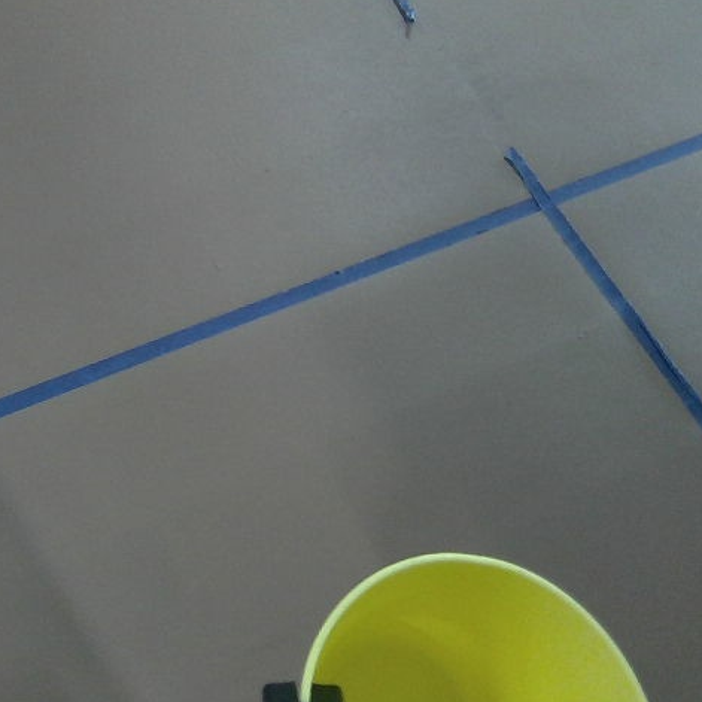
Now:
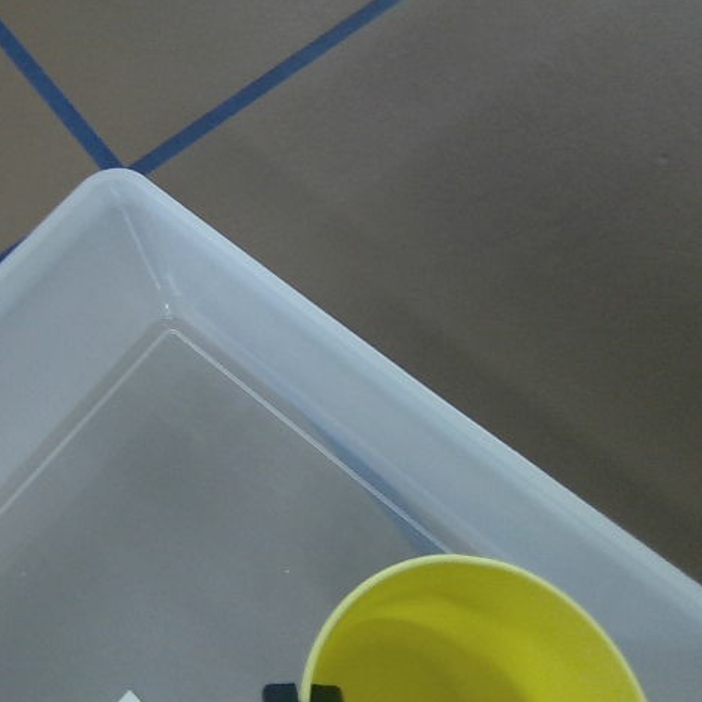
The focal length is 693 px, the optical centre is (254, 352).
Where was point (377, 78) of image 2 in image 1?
[143, 426]
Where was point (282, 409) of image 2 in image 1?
out of view
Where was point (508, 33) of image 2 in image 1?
[289, 414]
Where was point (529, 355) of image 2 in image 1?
out of view
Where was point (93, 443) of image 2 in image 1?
out of view
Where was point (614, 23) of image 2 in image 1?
[396, 433]
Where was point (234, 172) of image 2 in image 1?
out of view
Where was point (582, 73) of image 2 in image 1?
[342, 482]
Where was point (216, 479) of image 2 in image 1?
out of view
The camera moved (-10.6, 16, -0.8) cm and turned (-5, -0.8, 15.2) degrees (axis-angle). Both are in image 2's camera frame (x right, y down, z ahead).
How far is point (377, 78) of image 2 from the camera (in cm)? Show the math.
Match in image 1: (143, 426)
Lens distortion: small
With the camera's turn undone = (143, 426) rotated by (5, 0.8, -15.2) degrees = (169, 391)
Parallax in y = 391 − 78 = 313 px
Pixels from centre = 391 − 352 = 39 px
Depth = (focal length × move down − pixels from centre × move ahead) / parallax = (693 × 16 − 39 × (-0.8)) / 313 = (11088 − (-31.2)) / 313 = 11119.2 / 313 = 35.5 cm
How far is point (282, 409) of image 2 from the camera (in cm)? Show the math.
Match in image 1: out of view, so can't triangulate
Depth ≈ 29.9 cm
